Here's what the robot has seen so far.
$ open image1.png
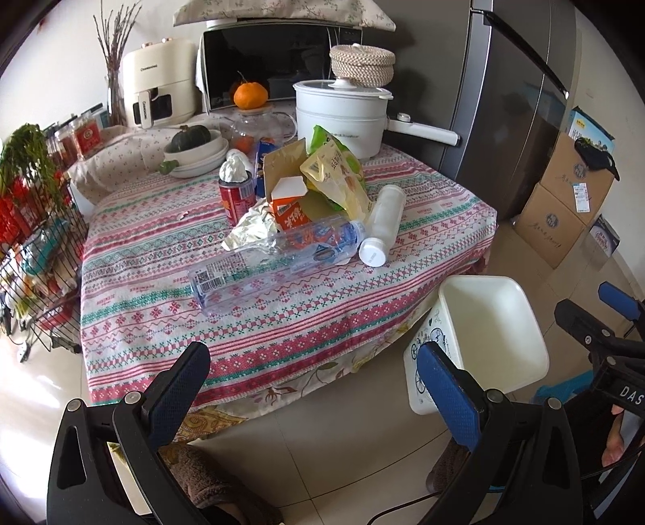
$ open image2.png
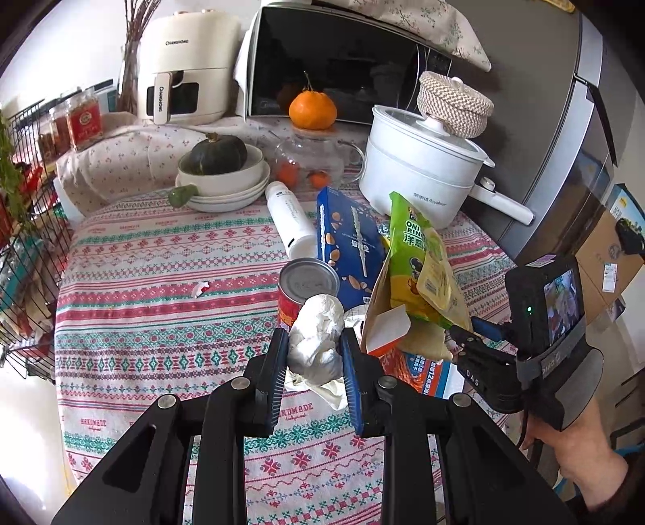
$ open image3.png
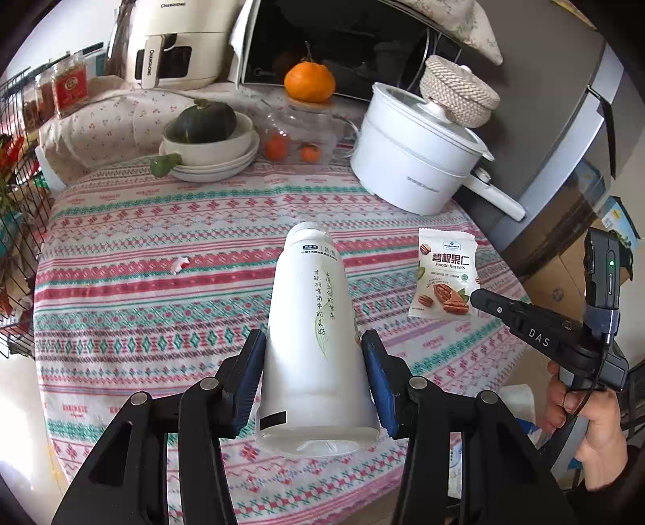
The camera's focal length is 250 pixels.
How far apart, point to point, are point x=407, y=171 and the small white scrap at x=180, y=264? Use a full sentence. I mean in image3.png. The distance of point x=407, y=171 from the small white scrap at x=180, y=264 is about 33.3 cm.
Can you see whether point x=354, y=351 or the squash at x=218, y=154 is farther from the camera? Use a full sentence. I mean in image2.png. For point x=354, y=351 versus the squash at x=218, y=154, the deeper object is the squash at x=218, y=154.
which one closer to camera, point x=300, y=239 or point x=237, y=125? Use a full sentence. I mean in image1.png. Of point x=300, y=239 and point x=237, y=125, the one in front from the camera's view is point x=300, y=239.
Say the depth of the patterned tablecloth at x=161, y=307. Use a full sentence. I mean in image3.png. The patterned tablecloth at x=161, y=307 is at a depth of 21.4 cm.
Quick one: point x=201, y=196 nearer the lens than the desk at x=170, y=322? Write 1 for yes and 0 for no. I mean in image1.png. 0
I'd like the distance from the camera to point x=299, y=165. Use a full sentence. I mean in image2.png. Looking through the camera, point x=299, y=165 is about 40.0 cm away.
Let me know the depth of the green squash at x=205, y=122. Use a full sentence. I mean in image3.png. From the lens, the green squash at x=205, y=122 is about 27.9 cm away.
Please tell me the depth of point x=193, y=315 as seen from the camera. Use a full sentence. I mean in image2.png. The estimated depth of point x=193, y=315 from the camera is 24.2 cm.
